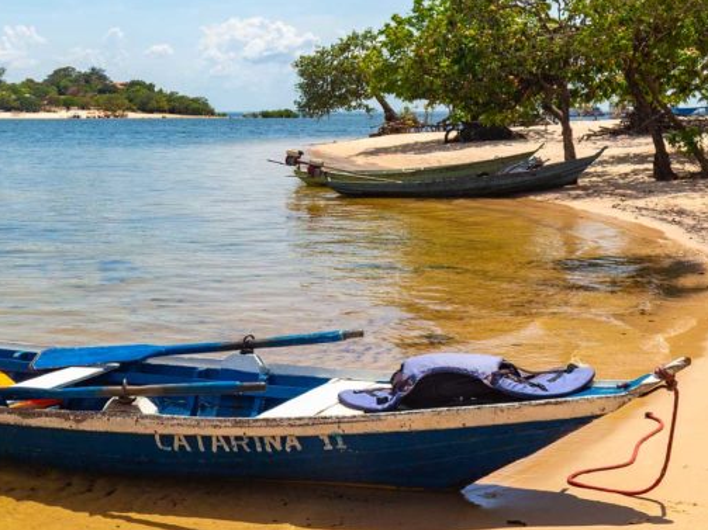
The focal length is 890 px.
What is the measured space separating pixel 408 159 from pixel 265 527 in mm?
39133

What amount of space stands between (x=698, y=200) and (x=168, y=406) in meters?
18.7

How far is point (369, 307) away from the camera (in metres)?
13.7

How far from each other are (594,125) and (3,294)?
4295 cm

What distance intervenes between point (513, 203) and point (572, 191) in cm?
190

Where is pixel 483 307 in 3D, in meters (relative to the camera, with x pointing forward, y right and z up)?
(13.69, 1.87, -0.61)

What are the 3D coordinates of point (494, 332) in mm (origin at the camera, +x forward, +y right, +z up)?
(12017, 1783, -864)

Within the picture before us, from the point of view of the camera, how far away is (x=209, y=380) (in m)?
7.68

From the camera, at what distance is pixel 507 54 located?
28660 millimetres

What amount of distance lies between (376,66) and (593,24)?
24887 mm

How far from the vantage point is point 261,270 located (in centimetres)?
1678

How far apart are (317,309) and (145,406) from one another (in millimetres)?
6429

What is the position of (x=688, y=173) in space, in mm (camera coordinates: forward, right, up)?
(28427, 9912, 2795)

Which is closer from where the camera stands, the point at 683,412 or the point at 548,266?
the point at 683,412

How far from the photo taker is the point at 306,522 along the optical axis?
636cm

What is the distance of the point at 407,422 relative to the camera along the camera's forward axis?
5962mm

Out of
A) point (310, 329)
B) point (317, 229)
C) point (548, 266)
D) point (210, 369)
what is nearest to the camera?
point (210, 369)

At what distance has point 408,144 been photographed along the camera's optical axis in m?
53.6

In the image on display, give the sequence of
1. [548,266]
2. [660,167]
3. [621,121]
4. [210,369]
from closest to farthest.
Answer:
[210,369] → [548,266] → [660,167] → [621,121]

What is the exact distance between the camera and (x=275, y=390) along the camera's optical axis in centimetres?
725

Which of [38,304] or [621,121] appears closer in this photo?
[38,304]

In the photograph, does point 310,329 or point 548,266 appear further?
point 548,266

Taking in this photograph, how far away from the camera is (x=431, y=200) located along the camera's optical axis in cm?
2980
